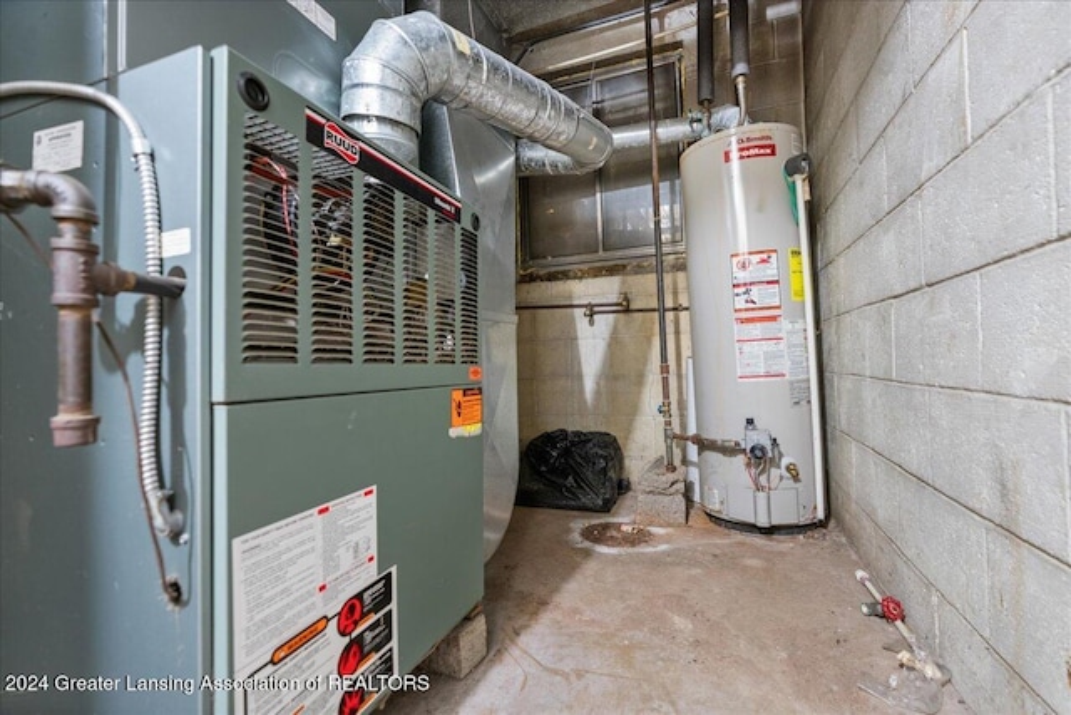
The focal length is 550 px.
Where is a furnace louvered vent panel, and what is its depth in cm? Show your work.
Position in the image: (350, 262)
Edges: (243, 181), (477, 359)
Size in pixels = √((477 − 243)² + (359 − 181)²) = 294 px
Actual size ≈ 51.2 cm
Distance = focal length × actual size / size in pixels = 550 × 51.2 / 294 = 95.8 cm
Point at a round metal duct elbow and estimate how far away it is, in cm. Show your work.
Position in the image: (461, 86)
Edges: (347, 62), (608, 133)
Size in pixels = √((608 − 347)² + (133 − 62)²) = 270 px
Actual size ≈ 65.3 cm
Distance = focal length × actual size / size in pixels = 550 × 65.3 / 270 = 133.0 cm
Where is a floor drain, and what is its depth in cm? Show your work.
Position in the image: (616, 534)
Edges: (581, 531), (651, 536)
Size in pixels = √((651 − 581)² + (536 − 531)²) = 70 px
Actual size ≈ 24.5 cm
Distance = focal length × actual size / size in pixels = 550 × 24.5 / 70 = 192.5 cm
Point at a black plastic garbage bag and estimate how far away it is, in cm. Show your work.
Position in the image: (573, 471)
Edges: (521, 474), (623, 468)
Size in pixels = √((623 − 521)² + (474 − 468)²) = 102 px
Actual size ≈ 41.8 cm
Distance = focal length × actual size / size in pixels = 550 × 41.8 / 102 = 225.4 cm
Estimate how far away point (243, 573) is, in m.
0.798
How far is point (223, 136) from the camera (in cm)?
78.8
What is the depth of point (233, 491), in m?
0.786
